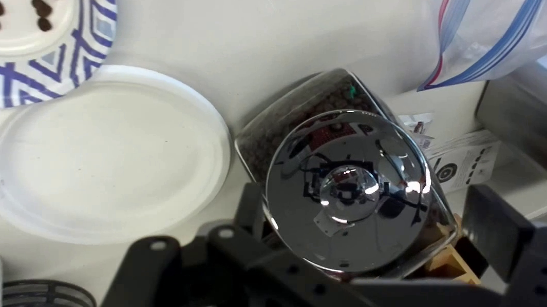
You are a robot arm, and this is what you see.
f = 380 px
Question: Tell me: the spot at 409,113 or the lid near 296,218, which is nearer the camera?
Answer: Pretty sure it's the lid near 296,218.

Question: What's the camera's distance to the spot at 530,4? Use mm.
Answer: The spot at 530,4 sits about 319 mm away.

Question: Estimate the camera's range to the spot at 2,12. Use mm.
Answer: I'd estimate 273 mm.

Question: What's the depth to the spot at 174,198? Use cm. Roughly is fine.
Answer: It's about 44 cm away.

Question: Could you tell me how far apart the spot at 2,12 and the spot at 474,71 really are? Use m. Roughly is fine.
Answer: Straight line: 0.40 m.

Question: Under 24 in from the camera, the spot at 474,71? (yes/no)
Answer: yes

